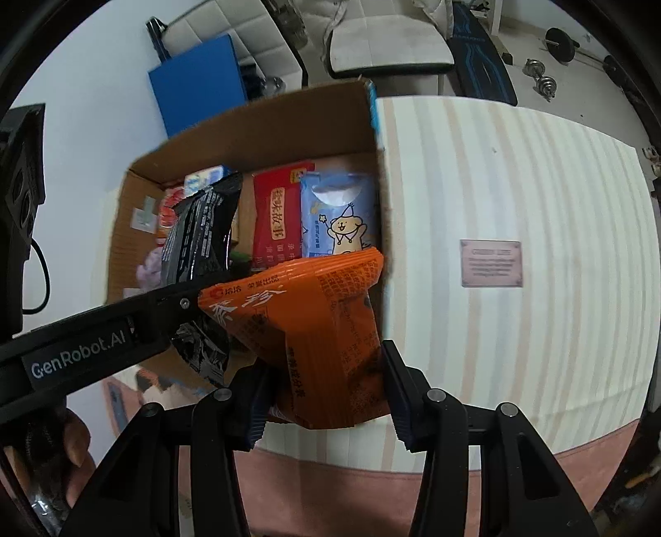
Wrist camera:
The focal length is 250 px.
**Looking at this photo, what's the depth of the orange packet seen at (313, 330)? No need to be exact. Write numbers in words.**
Eight centimetres

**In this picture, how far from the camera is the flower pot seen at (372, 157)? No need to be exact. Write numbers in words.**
Flower pot not visible

